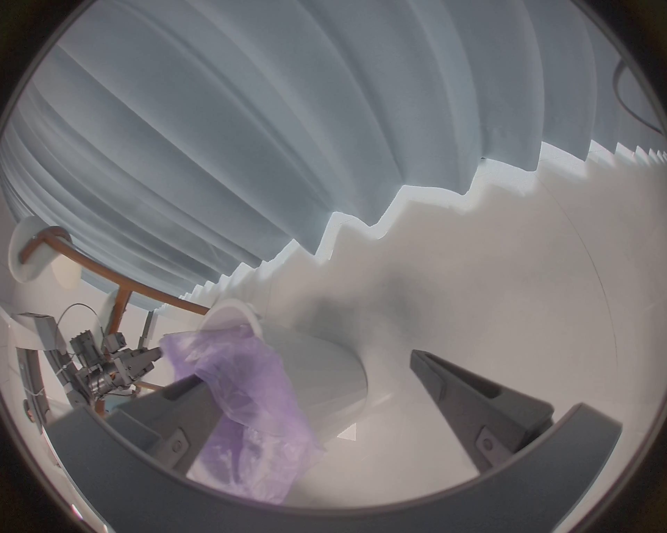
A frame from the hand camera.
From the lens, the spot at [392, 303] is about 32.6 cm away.
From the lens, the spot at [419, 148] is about 27.3 cm away.
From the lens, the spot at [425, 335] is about 26.9 cm away.
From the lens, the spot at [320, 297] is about 42.9 cm away.
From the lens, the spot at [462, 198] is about 31.5 cm away.
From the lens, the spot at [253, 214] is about 45.5 cm away.
